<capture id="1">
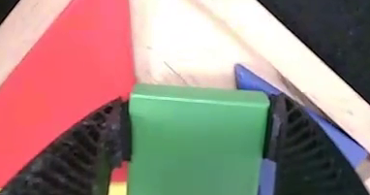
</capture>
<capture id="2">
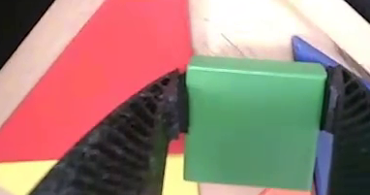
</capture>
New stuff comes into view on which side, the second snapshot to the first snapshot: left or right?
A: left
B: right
B
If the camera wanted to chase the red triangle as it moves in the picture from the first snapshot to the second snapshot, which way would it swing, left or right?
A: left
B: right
B
